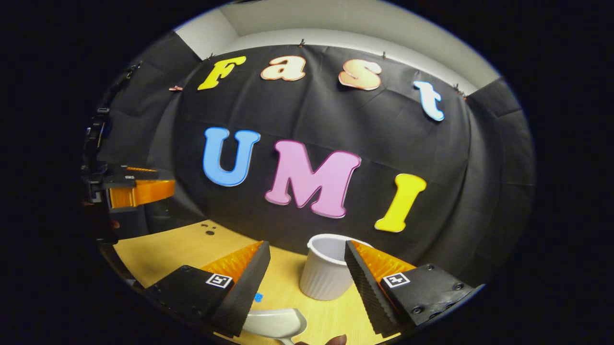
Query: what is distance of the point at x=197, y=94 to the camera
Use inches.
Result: Approx. 25.8in
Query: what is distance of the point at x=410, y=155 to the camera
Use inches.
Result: Approx. 21.3in
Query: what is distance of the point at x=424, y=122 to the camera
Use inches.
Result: Approx. 20.2in
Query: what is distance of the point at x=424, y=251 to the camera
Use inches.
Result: Approx. 22.0in
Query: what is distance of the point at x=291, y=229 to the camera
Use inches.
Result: Approx. 25.5in
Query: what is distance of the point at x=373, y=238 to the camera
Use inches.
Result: Approx. 23.6in
